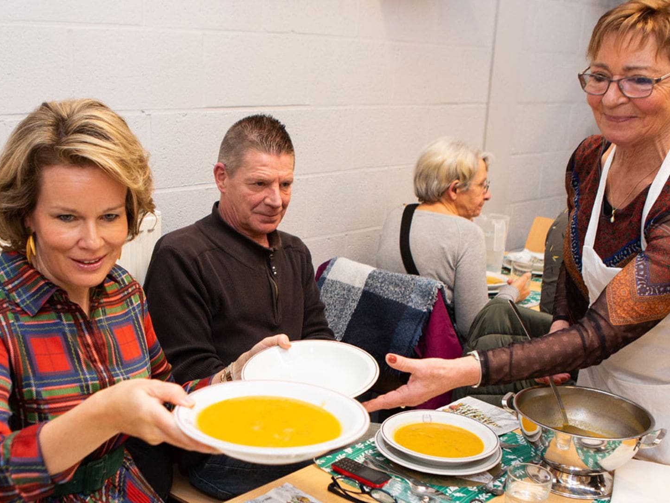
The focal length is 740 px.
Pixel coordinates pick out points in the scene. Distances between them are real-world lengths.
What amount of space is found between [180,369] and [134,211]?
27.4 inches

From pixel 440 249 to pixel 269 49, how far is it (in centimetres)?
99

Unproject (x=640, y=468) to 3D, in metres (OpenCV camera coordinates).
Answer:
(0.59, 0.42, 1.42)

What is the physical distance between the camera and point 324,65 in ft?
9.76

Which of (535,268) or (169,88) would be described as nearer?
(169,88)

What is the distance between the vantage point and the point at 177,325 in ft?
6.59

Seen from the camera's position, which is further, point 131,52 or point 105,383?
point 131,52

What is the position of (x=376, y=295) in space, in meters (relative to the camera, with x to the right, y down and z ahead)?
(0.14, 0.15, 2.47)

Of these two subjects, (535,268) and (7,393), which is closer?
(7,393)

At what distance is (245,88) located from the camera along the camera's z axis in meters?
2.73

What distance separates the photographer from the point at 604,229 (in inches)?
63.4

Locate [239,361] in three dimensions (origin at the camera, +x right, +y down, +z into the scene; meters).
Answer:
(-0.21, 0.24, 1.61)

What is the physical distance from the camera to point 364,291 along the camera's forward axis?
8.22ft

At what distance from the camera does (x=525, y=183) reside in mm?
4259

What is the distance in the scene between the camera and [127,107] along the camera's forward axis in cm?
240

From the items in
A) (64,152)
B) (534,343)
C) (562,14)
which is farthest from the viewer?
(562,14)

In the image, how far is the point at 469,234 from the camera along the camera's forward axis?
2817mm

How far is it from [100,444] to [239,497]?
0.98 feet

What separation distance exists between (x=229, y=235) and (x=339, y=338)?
1.92 feet

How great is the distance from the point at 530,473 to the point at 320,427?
1.47 feet

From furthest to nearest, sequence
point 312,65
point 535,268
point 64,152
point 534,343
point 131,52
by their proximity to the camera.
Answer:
point 535,268 > point 312,65 > point 131,52 > point 534,343 > point 64,152

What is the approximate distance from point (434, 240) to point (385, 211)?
2.07 ft

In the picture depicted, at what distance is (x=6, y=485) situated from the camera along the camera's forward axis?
3.41 feet
